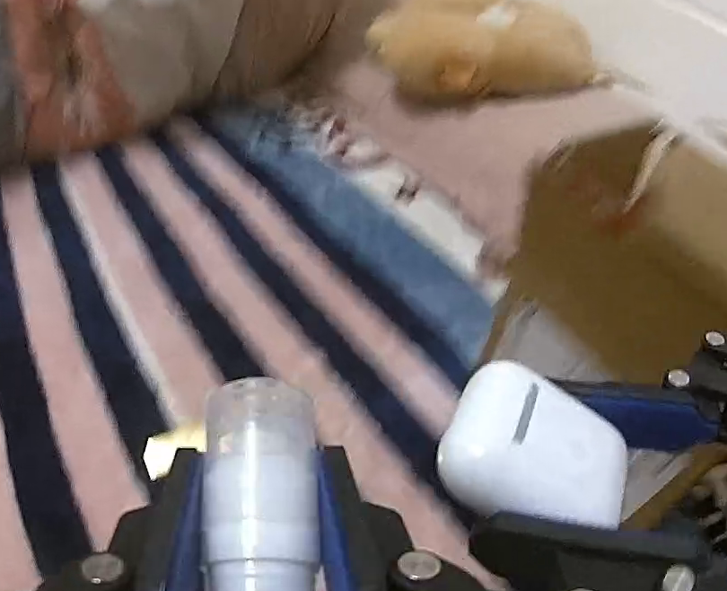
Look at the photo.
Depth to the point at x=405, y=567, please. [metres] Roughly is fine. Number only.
0.08

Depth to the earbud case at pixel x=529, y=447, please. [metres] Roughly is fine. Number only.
0.12

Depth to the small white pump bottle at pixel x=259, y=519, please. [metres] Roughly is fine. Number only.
0.09

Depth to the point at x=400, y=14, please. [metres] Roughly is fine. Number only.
0.60

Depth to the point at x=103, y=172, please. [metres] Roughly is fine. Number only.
0.52

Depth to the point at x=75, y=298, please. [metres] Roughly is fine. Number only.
0.37

